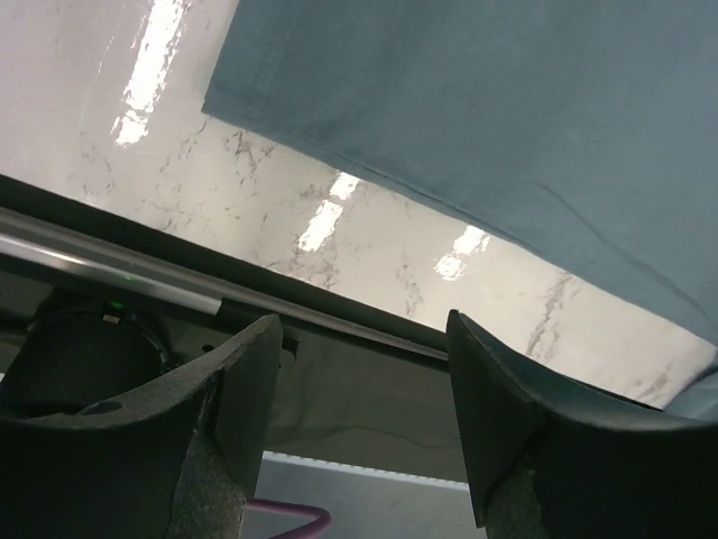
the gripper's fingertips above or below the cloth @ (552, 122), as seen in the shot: below
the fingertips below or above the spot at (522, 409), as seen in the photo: above
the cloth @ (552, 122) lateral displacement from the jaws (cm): right: 9.1
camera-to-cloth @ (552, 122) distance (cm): 20.9
